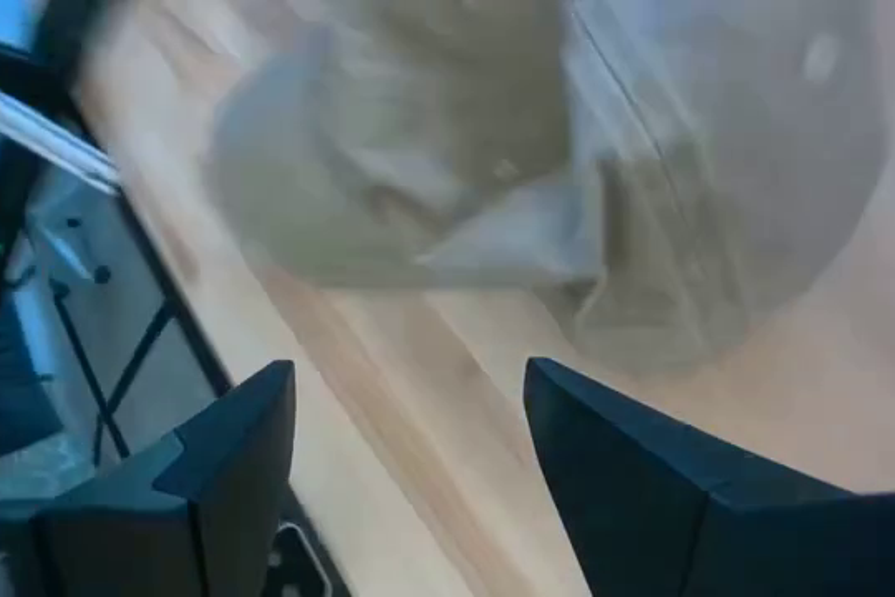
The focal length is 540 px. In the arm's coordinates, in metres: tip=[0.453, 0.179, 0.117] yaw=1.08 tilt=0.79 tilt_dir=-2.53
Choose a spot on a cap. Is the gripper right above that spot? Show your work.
Cap: at (507, 166)
Where the gripper would land: (621, 340)
Gap right in the picture ~ -0.048 m
Gap up in the picture ~ 0.072 m
Picture right, in the arm's axes = (cos(yaw), sin(yaw)) = (cos(1.08), sin(1.08)) = (0.471, 0.882)
Picture up, in the arm's axes = (-sin(yaw), cos(yaw)) = (-0.882, 0.471)
Move = gap right * picture right + gap up * picture up = -0.048 * (0.471, 0.882) + 0.072 * (-0.882, 0.471) = (-0.086, -0.008) m
Goal = tip + move = (0.453, 0.179) + (-0.086, -0.008) = (0.367, 0.171) m
Distance to move = sqrt((-0.086)**2 + (-0.008)**2) = 0.086 m
Lined up (within 0.02 m)? 0.086 >= 0.02, so no
